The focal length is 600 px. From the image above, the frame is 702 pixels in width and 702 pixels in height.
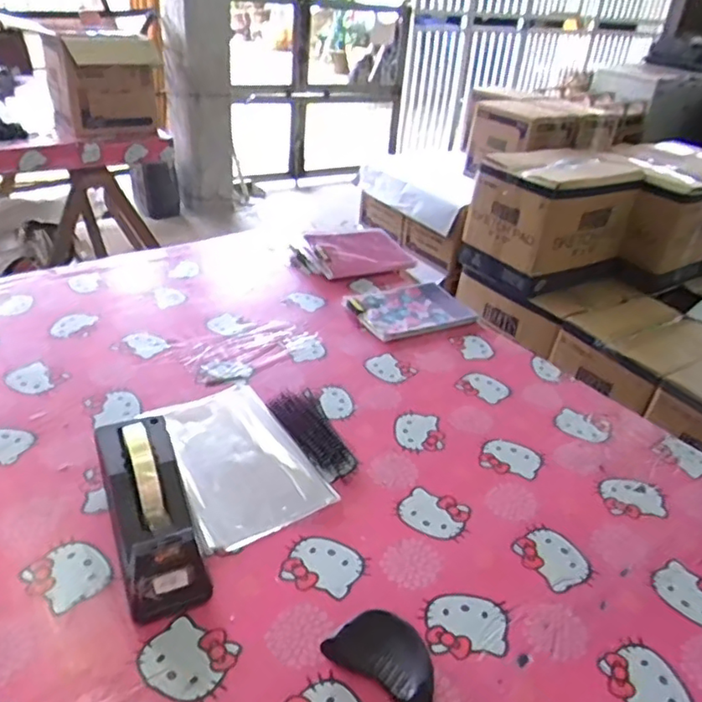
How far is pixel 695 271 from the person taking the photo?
2.32 meters

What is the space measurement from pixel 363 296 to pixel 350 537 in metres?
0.57

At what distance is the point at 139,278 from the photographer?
117.8 cm

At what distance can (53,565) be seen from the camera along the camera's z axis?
0.63 metres

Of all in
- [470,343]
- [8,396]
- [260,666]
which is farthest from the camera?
[470,343]

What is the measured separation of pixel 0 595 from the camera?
594mm

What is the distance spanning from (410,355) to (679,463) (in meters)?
0.43

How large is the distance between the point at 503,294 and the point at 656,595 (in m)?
1.52

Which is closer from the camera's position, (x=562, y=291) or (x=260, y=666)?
(x=260, y=666)

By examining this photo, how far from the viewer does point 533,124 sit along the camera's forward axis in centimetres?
228.0

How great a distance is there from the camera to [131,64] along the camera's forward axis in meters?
1.91

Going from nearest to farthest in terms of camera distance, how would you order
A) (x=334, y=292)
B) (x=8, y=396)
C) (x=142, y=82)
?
(x=8, y=396) < (x=334, y=292) < (x=142, y=82)

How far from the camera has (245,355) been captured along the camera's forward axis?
39.17 inches

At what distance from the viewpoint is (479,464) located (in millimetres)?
820

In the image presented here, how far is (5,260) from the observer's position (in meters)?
2.13

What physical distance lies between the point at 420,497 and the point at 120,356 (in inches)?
20.48

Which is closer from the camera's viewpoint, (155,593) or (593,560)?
(155,593)

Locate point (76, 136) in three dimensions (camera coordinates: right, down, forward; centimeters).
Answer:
(-88.5, -69.3, 195.1)

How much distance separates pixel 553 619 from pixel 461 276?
1.70m

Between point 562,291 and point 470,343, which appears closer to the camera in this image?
point 470,343

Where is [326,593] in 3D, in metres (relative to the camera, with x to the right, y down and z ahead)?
(-0.026, 0.252, 0.630)

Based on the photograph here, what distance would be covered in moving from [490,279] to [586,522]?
4.790ft

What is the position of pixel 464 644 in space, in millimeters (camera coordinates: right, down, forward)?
(111, 288, 593)
